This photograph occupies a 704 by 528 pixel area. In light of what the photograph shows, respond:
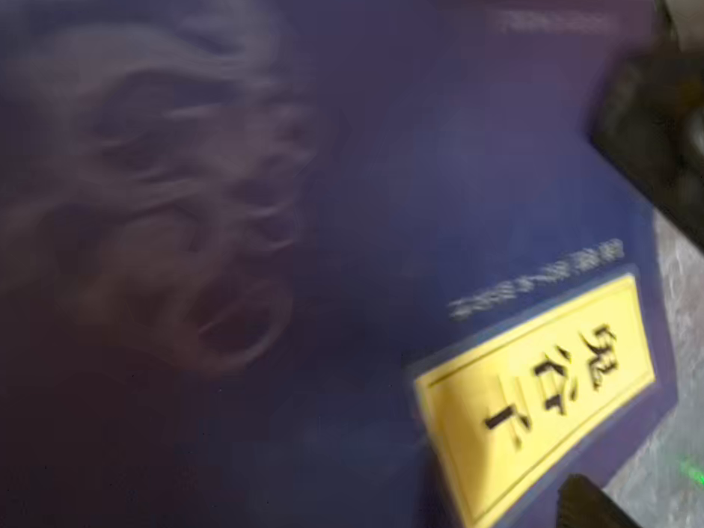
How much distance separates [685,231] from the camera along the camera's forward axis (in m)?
0.076

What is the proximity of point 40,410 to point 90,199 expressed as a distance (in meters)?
0.037

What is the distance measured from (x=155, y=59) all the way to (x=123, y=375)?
0.056 m

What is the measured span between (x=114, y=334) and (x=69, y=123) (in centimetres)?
3.7

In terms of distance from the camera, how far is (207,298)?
102 millimetres

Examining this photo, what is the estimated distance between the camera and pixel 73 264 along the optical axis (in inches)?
3.52

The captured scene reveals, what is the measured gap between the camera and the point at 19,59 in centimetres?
7.7

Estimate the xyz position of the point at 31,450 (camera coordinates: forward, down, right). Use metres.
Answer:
(0.094, 0.032, -0.059)

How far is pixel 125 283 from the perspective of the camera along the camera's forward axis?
9.4cm

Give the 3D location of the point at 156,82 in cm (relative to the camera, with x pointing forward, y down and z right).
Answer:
(8.8, -3.1, -3.5)

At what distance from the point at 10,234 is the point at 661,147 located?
0.105 m

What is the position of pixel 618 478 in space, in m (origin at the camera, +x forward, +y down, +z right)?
(0.220, 0.082, 0.110)

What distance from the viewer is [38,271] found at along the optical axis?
87 mm

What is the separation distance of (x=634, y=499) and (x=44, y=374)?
0.242 meters

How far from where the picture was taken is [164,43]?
0.285 feet

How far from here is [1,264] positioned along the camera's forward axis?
3.30 inches

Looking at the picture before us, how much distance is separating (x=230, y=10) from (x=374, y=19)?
0.031m

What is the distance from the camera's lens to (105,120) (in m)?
0.086
